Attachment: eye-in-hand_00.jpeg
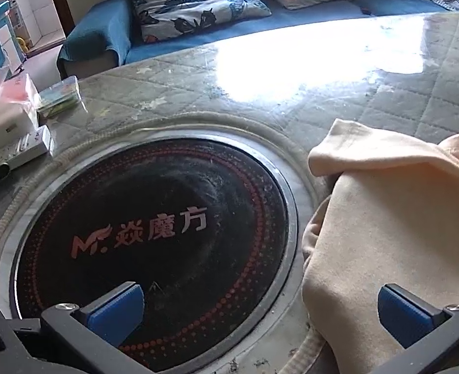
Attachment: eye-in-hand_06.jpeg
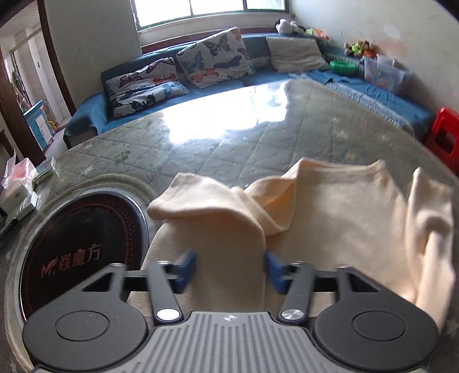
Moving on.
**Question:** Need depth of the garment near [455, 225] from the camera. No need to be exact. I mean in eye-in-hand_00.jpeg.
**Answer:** 198 millimetres

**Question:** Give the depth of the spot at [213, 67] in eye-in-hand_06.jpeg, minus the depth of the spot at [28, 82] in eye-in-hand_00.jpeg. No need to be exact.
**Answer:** 1124 millimetres

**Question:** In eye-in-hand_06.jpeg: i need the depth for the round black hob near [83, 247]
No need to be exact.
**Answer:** 222 millimetres

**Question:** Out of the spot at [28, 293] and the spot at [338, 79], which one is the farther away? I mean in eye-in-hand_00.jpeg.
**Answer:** the spot at [338, 79]

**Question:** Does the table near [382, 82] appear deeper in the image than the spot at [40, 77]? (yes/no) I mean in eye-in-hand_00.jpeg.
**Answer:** no

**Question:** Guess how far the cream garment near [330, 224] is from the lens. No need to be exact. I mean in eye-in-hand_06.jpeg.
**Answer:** 196 millimetres

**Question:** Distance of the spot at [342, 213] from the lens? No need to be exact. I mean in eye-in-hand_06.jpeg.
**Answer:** 202 millimetres

